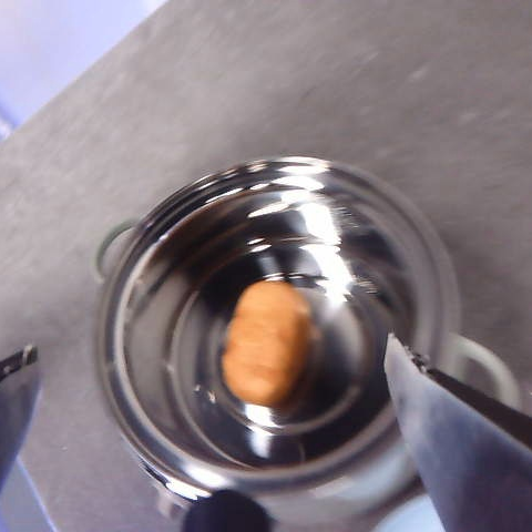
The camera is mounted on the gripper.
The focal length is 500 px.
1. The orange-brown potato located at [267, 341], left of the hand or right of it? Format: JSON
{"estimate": "right"}
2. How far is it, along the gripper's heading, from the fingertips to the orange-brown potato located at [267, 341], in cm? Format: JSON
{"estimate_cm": 18.6}
